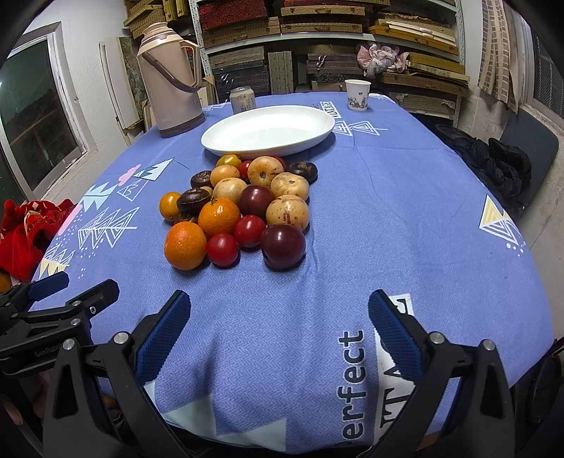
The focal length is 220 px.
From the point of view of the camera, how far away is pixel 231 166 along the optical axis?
0.28m

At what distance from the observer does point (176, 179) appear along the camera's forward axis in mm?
347

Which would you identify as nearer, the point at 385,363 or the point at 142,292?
the point at 385,363

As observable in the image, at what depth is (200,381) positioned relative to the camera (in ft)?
0.42

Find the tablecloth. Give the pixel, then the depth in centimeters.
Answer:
(268, 338), 15.1 centimeters

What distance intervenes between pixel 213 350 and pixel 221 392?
0.118ft

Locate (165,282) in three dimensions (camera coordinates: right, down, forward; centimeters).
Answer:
(-11.8, 5.3, 20.0)

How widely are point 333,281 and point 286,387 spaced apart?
9.6 cm

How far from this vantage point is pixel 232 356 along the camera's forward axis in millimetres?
143

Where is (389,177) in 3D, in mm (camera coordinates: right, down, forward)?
(159, -78, 274)

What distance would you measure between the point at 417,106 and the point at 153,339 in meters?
1.69

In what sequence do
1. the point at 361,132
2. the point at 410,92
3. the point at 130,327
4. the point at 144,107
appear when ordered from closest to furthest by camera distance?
1. the point at 130,327
2. the point at 361,132
3. the point at 410,92
4. the point at 144,107

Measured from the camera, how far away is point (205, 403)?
0.374 feet

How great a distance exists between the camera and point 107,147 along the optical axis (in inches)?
43.47

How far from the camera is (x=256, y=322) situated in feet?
0.53

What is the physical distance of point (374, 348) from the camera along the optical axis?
0.13 metres

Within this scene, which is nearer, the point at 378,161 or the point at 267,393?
the point at 267,393

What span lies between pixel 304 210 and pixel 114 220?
320mm
